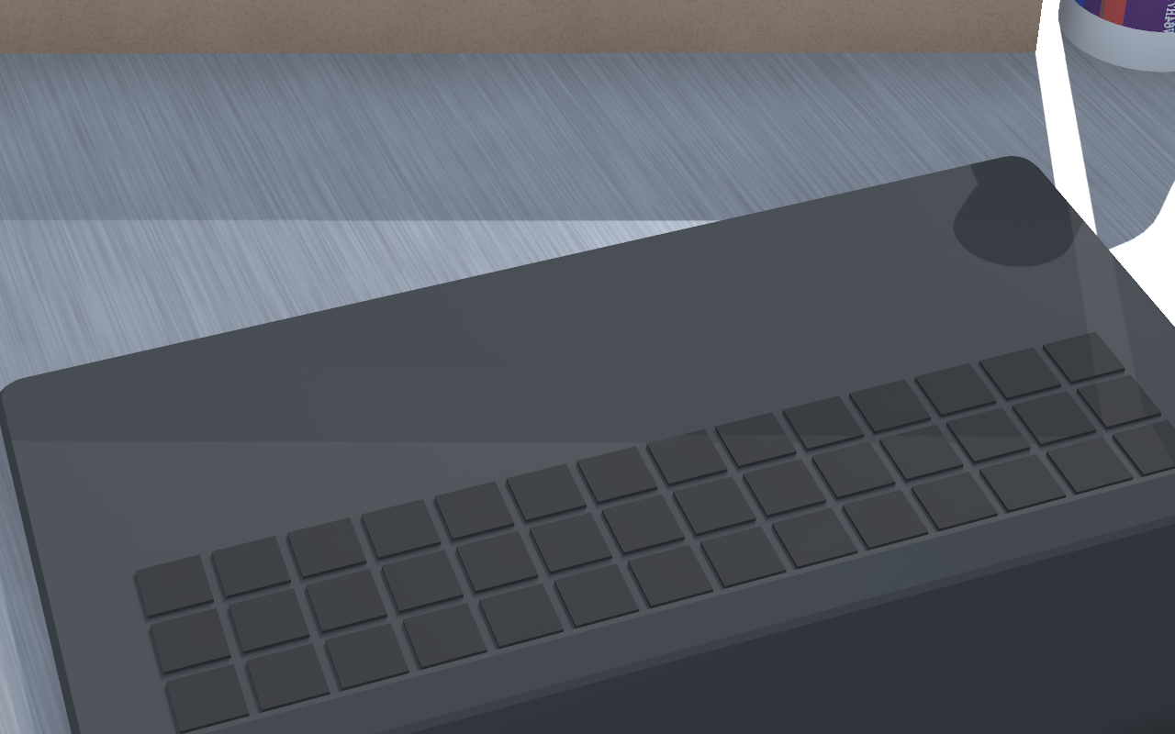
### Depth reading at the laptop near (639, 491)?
57.8cm

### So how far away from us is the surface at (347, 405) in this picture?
60.6cm

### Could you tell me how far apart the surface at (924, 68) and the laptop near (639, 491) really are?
23.1cm

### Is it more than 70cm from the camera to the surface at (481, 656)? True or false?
false

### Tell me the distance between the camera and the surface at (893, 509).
57.2cm

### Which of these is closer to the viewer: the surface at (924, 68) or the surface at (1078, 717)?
the surface at (1078, 717)

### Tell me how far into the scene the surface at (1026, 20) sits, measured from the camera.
74.3cm

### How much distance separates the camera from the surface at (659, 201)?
69.2cm

